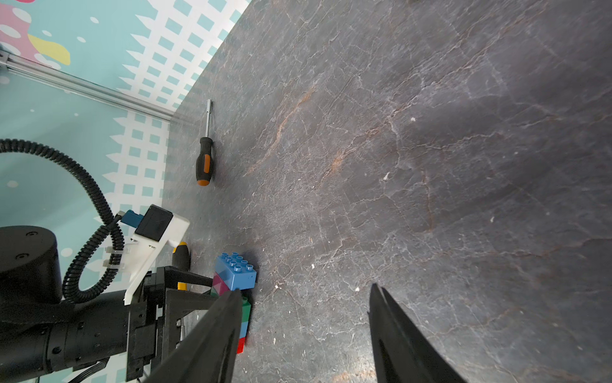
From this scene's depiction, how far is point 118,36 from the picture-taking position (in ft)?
1.653

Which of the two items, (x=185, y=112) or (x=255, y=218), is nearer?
(x=255, y=218)

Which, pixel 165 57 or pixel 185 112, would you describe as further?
pixel 185 112

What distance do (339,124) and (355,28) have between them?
0.326 feet

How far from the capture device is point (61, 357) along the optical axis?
0.196 metres

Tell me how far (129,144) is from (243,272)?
698 millimetres

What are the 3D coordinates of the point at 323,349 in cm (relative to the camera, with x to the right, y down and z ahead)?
(1.6, 13.9, 20.7)

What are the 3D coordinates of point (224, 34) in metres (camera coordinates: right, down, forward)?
(-0.208, -0.369, 0.527)

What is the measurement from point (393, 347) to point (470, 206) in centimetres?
11.0

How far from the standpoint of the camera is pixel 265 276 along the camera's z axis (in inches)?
11.01

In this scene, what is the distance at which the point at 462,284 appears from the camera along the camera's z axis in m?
0.143

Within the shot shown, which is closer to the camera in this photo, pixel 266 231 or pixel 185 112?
pixel 266 231

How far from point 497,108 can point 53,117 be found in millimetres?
948

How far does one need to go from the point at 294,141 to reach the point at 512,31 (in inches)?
8.10

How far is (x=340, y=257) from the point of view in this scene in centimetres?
20.8

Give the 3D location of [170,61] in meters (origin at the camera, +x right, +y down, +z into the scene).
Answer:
(-0.379, -0.340, 0.583)

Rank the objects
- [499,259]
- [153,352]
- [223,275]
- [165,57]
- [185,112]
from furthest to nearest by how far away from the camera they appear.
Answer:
[185,112], [165,57], [223,275], [153,352], [499,259]

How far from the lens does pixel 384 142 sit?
0.628ft

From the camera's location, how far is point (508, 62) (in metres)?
0.140

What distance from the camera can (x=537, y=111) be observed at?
12.9 cm

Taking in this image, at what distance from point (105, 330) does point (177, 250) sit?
0.245 meters

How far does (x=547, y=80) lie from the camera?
0.419 ft

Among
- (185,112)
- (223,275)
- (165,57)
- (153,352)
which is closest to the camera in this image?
(153,352)
